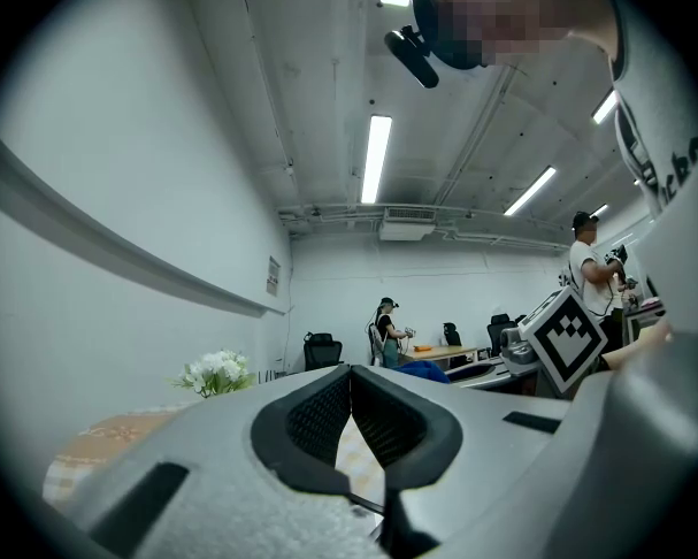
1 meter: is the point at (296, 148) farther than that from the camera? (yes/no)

yes

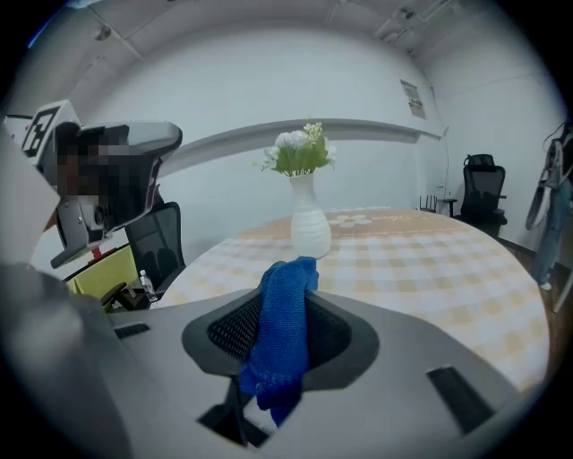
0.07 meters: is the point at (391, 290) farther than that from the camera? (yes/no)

yes

